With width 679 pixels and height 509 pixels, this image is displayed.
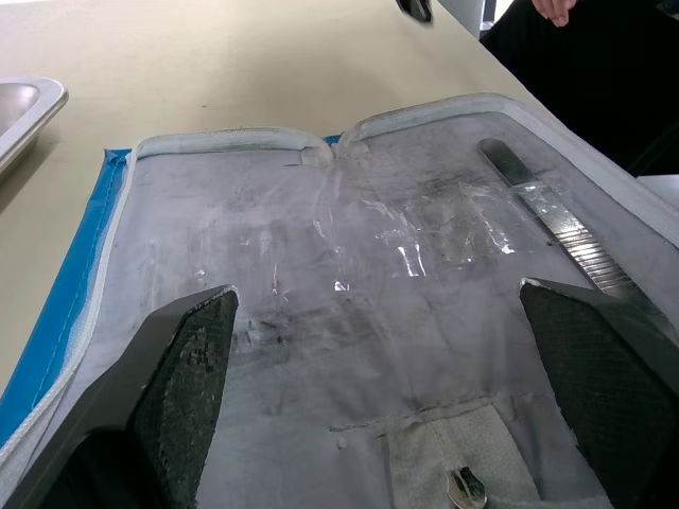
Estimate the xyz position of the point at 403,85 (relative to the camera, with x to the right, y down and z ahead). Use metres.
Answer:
(0.034, -0.094, 0.231)

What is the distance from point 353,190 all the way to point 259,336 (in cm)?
6.3

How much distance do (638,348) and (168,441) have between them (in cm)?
7.3

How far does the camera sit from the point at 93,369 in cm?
9.7

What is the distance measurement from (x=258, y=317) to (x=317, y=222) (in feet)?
0.126

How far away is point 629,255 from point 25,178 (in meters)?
0.239

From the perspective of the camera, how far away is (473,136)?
16.4cm

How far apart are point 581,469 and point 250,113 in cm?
20.5

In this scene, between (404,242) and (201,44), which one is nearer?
(404,242)

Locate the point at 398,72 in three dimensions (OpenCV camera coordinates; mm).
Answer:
(33, -107, 245)

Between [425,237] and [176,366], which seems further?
[425,237]

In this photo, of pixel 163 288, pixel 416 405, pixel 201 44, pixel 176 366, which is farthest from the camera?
pixel 201 44

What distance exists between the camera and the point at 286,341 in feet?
0.343

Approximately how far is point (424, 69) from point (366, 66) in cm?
3.6

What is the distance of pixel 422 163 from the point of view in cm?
15.3

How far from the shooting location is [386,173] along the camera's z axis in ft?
0.493

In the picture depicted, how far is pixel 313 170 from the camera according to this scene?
0.157m

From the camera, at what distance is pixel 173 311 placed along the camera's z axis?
7.7 centimetres

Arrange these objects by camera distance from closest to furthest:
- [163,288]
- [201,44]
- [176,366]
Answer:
[176,366] → [163,288] → [201,44]

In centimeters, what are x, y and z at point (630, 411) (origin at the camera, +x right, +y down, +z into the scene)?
(4.4, 2.4, 6.3)

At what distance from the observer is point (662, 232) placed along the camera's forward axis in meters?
0.113

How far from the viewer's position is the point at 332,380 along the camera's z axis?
0.096 meters
